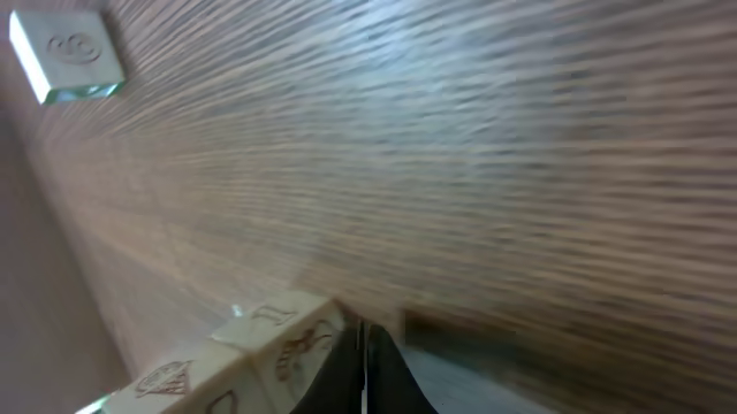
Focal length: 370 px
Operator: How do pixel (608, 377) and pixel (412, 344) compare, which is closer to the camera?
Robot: pixel (608, 377)
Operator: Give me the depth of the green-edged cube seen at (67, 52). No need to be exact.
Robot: 6 inches
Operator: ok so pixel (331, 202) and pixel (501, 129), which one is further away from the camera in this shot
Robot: pixel (331, 202)
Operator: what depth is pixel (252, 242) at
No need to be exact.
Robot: 6 inches
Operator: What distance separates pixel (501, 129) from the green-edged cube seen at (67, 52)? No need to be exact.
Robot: 7 inches
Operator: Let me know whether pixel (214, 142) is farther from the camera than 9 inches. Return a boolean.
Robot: false
